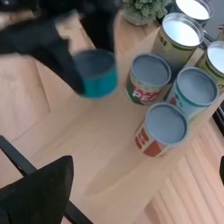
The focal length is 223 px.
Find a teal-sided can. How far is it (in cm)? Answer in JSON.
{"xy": [96, 73], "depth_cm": 26.6}
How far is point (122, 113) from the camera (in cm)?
36.4
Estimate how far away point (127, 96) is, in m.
0.378
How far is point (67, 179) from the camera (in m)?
0.095
